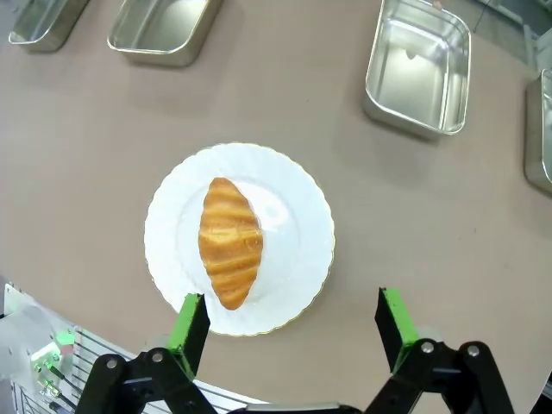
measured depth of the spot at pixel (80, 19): 381 mm.
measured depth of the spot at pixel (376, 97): 361 mm.
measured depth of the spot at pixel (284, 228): 353 mm.
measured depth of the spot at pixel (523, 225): 349 mm.
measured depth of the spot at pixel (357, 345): 355 mm.
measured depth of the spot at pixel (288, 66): 367 mm.
